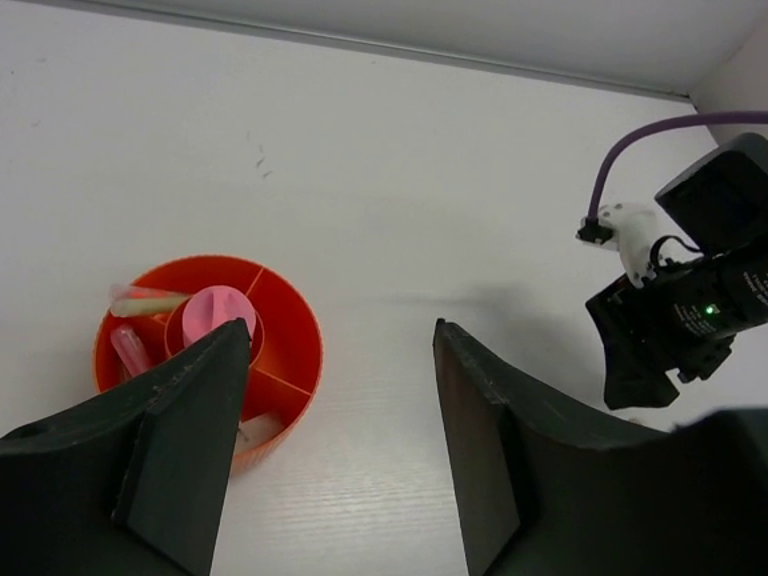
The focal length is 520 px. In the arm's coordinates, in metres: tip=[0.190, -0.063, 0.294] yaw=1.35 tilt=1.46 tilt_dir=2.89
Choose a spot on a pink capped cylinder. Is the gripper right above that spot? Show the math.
Pink capped cylinder: at (216, 310)
Spot straight below the gripper: (244, 503)
Error right in the image ≈ -0.038 m
Error up in the image ≈ 0.073 m
Image right, in the arm's axes = (cos(yaw), sin(yaw)) = (cos(1.35), sin(1.35)) = (0.219, 0.976)
Image up, in the arm's axes = (-sin(yaw), cos(yaw)) = (-0.976, 0.219)
Move = error right × image right + error up × image up = -0.038 × (0.219, 0.976) + 0.073 × (-0.976, 0.219) = (-0.080, -0.021) m
New position = tip + move = (0.190, -0.063) + (-0.080, -0.021) = (0.110, -0.084) m
Length of the move = √((-0.080)² + (-0.021)²) = 0.083 m
Lined up (within 0.02 m)? 0.083 ≥ 0.02, so no
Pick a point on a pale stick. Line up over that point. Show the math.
Pale stick: at (146, 302)
Spot straight below the gripper: (244, 503)
Error right in the image ≈ -0.084 m
Error up in the image ≈ 0.102 m
Image right, in the arm's axes = (cos(yaw), sin(yaw)) = (cos(1.35), sin(1.35)) = (0.219, 0.976)
Image up, in the arm's axes = (-sin(yaw), cos(yaw)) = (-0.976, 0.219)
Move = error right × image right + error up × image up = -0.084 × (0.219, 0.976) + 0.102 × (-0.976, 0.219) = (-0.118, -0.060) m
New position = tip + move = (0.190, -0.063) + (-0.118, -0.060) = (0.072, -0.123) m
Length of the move = √((-0.118)² + (-0.060)²) = 0.132 m
Lined up to begin with (within 0.02 m)? 0.132 ≥ 0.02, so no
